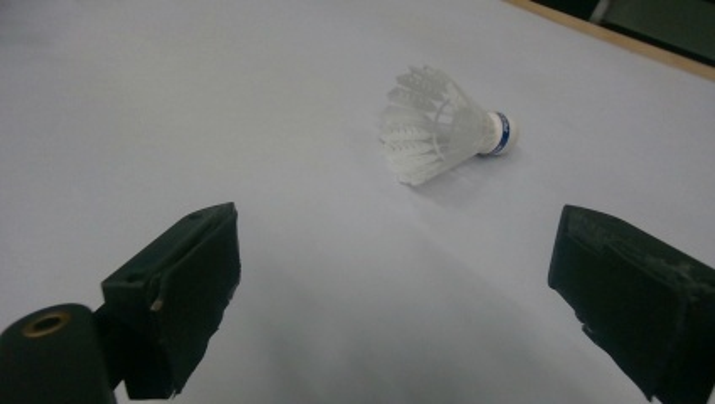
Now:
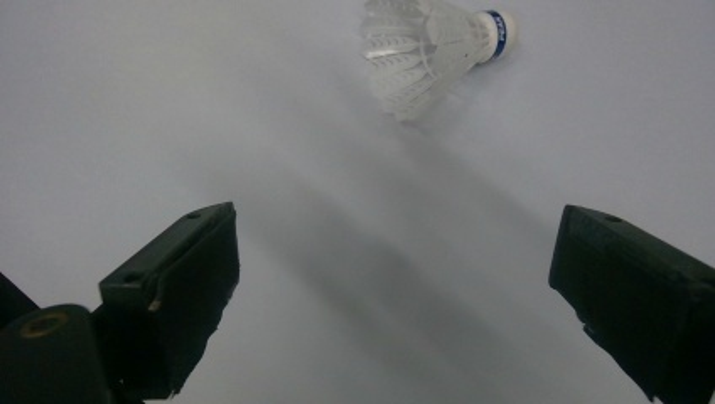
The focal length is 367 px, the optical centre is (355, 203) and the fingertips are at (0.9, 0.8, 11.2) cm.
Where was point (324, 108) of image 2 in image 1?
[343, 173]
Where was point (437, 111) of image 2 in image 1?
[449, 188]
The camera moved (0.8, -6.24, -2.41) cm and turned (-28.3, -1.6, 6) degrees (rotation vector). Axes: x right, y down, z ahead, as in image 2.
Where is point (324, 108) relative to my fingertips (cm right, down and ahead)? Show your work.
Same point in image 1: (343, 173)
Lens distortion: small
With the camera's turn undone = (343, 173) rotated by (28.3, 1.6, -6) degrees = (338, -33)
Disparity in y = -33 - 108 = -141 px
Pixels from centre = -33 - 203 = -236 px
Depth = (focal length * move down - pixels from centre * move ahead) / disparity = (367 * (-6.24) - (-236) * (-2.41)) / (-141) = (-2290.08 - 568.76) / (-141) = -2858.84 / (-141) = 20.3 cm
Right of the camera = (x - centre x) * depth / focal length = (324 - 355) * 20.3 / 367 = -1.7 cm
Down from the camera = (y - centre y) * depth / focal length = (108 - 203) * 20.3 / 367 = -5.3 cm
Offset = (right, down, depth) - fingertips = (-1.7, -5.3, 20.3) - (0.9, 0.8, 11.2) = (-2.6, -6.1, 9.1) cm
Would closing now pinch that exact spot? no
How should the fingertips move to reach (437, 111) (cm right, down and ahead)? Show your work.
Same point in image 1: (449, 188)
Lens distortion: small
With the camera's turn undone = (449, 188) rotated by (28.3, 1.6, -6) degrees = (464, -28)
Disparity in y = -28 - 111 = -139 px
Pixels from centre = -28 - 203 = -231 px
Depth = (focal length * move down - pixels from centre * move ahead) / disparity = (367 * (-6.24) - (-231) * (-2.41)) / (-139) = (-2290.08 - 556.71) / (-139) = -2846.79 / (-139) = 20.5 cm
Right of the camera = (x - centre x) * depth / focal length = (437 - 355) * 20.5 / 367 = 4.6 cm
Down from the camera = (y - centre y) * depth / focal length = (111 - 203) * 20.5 / 367 = -5.1 cm
Offset = (right, down, depth) - fingertips = (4.6, -5.1, 20.5) - (0.9, 0.8, 11.2) = (3.7, -5.9, 9.3) cm
Would closing now pinch that exact spot? no
